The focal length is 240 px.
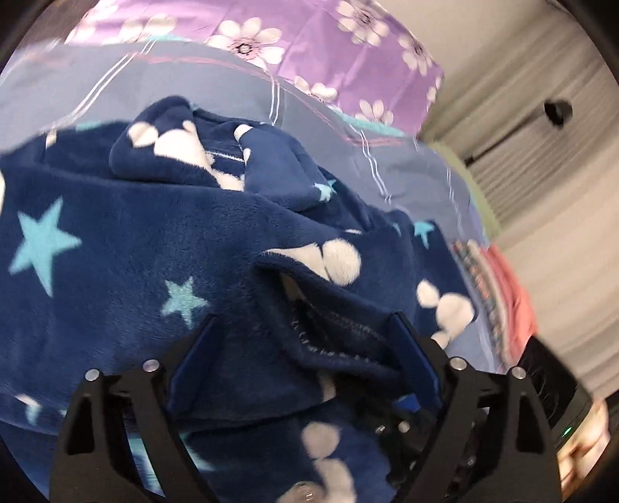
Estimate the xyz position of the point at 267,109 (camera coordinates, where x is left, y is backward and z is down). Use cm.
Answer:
(6.6, -35.0, -24.2)

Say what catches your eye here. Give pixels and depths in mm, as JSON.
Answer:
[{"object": "navy fleece garment", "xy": [200, 232], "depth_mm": 121}, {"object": "blue-grey striped bedspread", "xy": [185, 74], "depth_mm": 278}]

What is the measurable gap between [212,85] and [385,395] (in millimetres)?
443

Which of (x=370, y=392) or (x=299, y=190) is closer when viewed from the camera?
(x=370, y=392)

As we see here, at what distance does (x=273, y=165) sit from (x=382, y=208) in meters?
0.318

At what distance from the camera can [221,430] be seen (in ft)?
0.292

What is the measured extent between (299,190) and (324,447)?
0.191m

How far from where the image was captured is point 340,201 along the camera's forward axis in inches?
9.57

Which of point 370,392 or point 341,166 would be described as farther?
point 341,166

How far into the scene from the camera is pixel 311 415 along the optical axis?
0.383 ft

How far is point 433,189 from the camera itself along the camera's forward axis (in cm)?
60.6

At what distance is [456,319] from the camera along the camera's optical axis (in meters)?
0.203

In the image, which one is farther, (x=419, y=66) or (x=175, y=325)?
(x=419, y=66)

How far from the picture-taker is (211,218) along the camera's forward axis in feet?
0.409

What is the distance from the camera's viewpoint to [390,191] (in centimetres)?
53.8

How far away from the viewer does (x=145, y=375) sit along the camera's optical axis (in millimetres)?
59

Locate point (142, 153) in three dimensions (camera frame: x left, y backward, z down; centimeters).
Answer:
(11.1, -12.4, -6.7)

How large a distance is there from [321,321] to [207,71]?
17.13 inches
